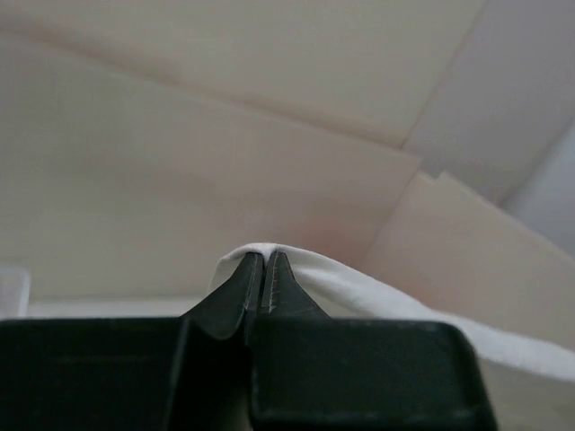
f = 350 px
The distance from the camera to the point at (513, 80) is 1.030 meters.
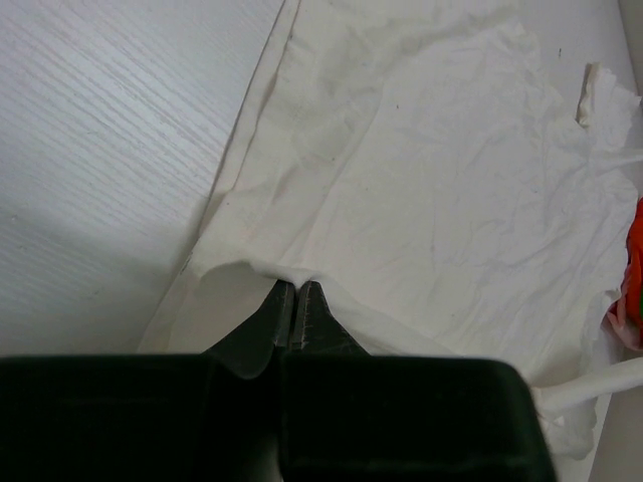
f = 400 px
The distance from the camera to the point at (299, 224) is 0.227 meters.
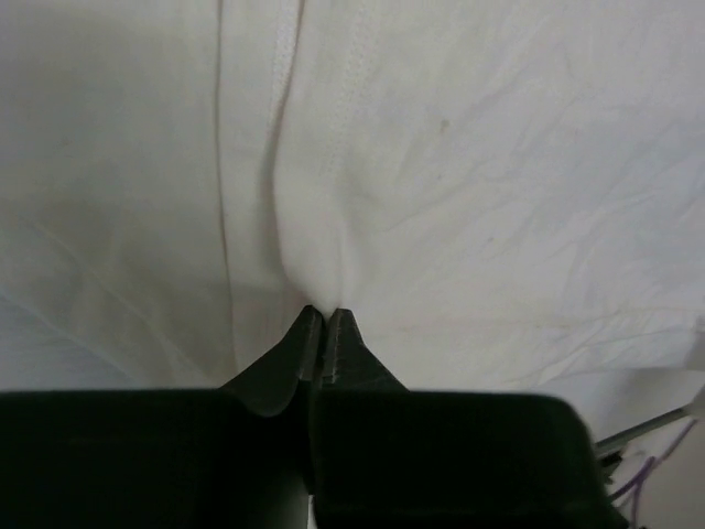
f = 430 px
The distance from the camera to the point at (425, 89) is 0.146 meters.
